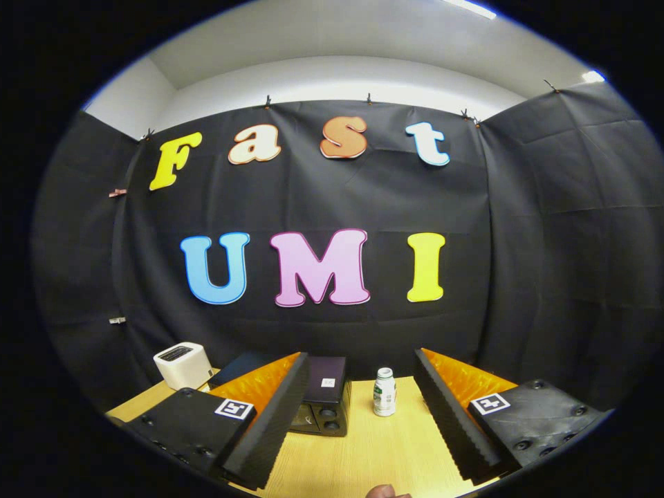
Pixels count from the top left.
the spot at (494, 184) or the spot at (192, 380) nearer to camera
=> the spot at (192, 380)
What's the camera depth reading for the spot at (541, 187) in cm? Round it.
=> 64 cm
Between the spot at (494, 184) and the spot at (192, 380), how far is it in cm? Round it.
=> 161 cm
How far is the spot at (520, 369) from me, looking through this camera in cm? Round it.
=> 59 cm
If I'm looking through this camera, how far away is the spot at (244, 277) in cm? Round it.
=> 84 cm
